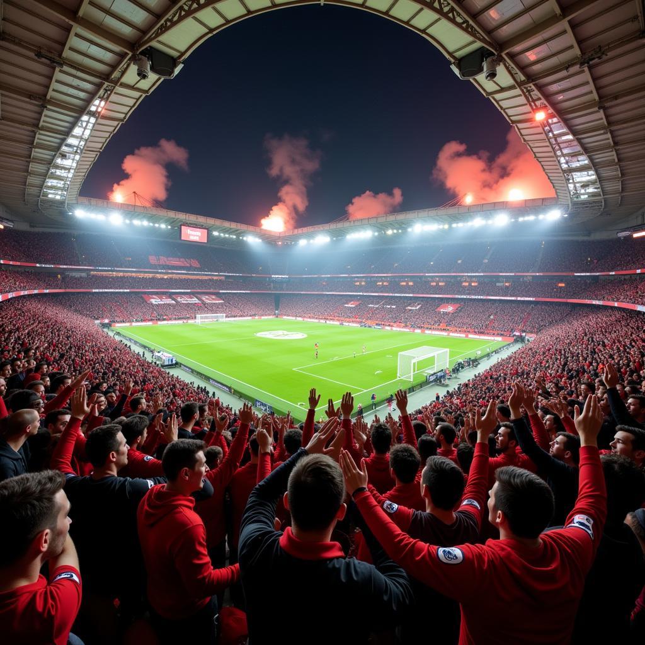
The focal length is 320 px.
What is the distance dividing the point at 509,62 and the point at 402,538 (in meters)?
18.3

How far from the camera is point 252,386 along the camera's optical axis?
23.8 metres

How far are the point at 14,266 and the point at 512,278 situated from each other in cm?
7419

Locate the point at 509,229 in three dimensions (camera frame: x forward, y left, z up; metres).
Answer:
(56.88, -33.07, 16.40)

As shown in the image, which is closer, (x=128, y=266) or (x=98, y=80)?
(x=98, y=80)

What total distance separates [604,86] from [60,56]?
23.5 meters

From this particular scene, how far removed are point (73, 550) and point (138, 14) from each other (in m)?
16.8

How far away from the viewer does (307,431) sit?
4293mm

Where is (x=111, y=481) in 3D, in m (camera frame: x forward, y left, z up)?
(2.89, 1.90, -1.43)

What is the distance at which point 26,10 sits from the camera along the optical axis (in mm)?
11125

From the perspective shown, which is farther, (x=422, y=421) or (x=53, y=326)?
(x=53, y=326)

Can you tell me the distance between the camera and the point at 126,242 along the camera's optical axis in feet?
214

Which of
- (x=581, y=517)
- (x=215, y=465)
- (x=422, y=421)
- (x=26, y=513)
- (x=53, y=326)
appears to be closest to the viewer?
(x=26, y=513)

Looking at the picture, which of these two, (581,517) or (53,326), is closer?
(581,517)

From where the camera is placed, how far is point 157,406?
5895 mm

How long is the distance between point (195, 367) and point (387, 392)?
661 inches

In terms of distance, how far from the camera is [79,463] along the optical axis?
4.48 meters

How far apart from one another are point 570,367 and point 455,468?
64.4 feet

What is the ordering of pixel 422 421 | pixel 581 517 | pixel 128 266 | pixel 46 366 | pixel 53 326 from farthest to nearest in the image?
pixel 128 266
pixel 53 326
pixel 46 366
pixel 422 421
pixel 581 517

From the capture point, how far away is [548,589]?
177cm

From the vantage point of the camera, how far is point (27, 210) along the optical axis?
127 feet

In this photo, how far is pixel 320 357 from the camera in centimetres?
3238

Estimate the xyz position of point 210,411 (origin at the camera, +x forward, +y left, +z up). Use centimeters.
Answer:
(1047, 365, -290)
